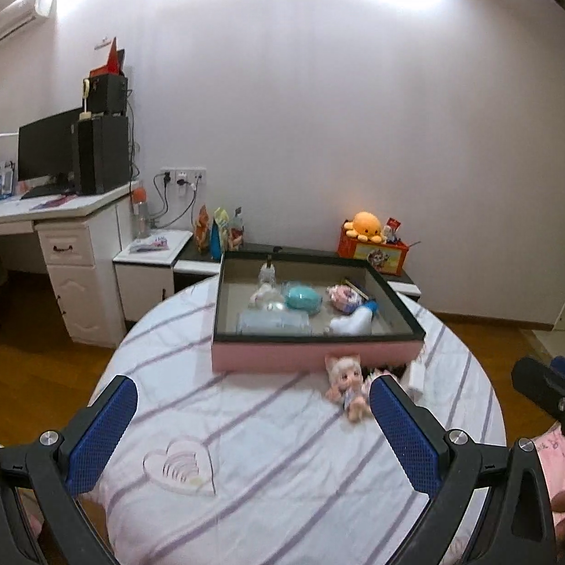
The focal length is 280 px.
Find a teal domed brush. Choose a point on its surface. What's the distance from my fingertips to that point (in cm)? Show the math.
Where the fingertips would meet: at (250, 369), depth ≈ 13.1 cm
Teal domed brush: at (302, 298), depth ≈ 42.8 cm
Forward = object depth − fingertip depth = 42.8 − 13.1 = 29.7 cm
Right of the fingertips ≈ 8.0 cm
Down from the fingertips ≈ -3.2 cm
Straight-line distance = √(forward² + right² + down²) = √(29.7² + 8.0² + (-3.2)²) = 30.9 cm
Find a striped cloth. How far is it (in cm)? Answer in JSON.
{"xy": [281, 453], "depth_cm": 24.2}
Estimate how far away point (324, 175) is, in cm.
130.6
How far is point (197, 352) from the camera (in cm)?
35.6
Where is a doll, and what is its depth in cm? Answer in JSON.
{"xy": [347, 378], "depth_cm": 29.6}
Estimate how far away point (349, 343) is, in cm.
31.8
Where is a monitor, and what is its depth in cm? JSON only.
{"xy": [43, 153], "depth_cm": 110.9}
